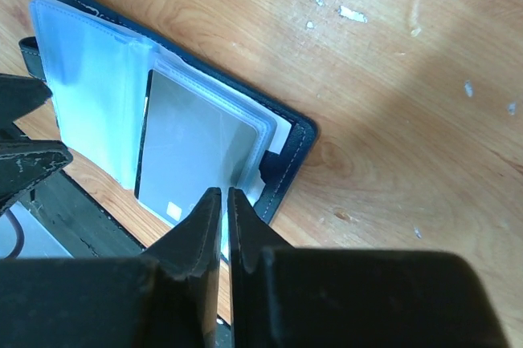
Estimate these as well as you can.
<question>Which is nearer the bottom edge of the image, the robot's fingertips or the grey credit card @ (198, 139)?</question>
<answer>the robot's fingertips</answer>
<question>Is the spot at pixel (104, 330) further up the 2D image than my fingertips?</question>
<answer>no</answer>
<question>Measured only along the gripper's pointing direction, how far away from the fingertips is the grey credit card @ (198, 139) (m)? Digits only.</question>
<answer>0.020</answer>
